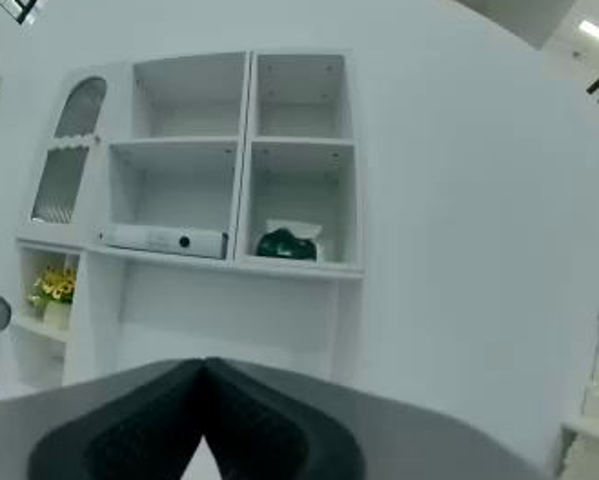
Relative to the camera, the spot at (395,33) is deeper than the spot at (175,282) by 25 centimeters.
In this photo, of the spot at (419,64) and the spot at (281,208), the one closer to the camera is the spot at (281,208).
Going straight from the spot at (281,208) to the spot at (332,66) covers 47 centimeters.
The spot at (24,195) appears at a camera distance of 56 centimeters.
